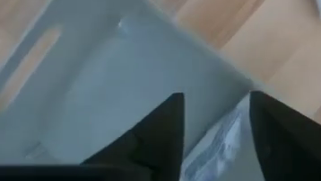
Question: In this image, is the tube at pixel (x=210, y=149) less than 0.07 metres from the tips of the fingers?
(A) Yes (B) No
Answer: (B) No

